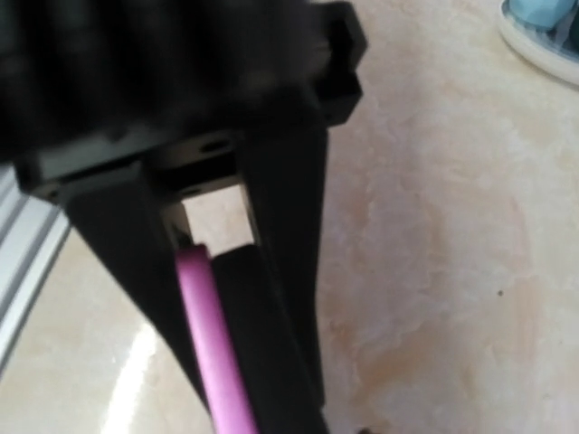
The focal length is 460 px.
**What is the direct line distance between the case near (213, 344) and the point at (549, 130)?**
roughly 0.386 m

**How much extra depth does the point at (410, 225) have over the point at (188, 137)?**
roughly 0.195 m

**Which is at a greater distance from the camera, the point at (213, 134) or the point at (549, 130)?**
the point at (549, 130)

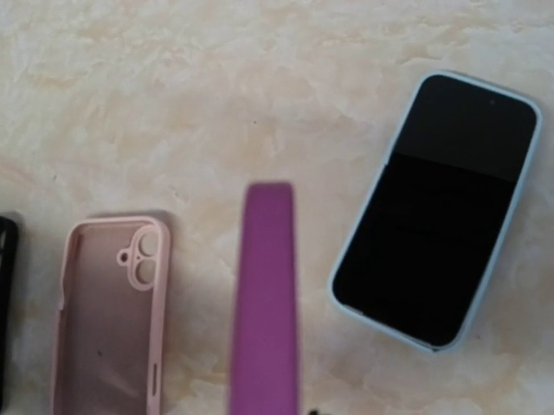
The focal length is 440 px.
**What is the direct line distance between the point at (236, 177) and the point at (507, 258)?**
roughly 0.164 m

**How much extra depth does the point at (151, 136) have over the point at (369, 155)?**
roughly 0.044 m

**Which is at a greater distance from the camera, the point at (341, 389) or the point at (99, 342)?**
the point at (99, 342)

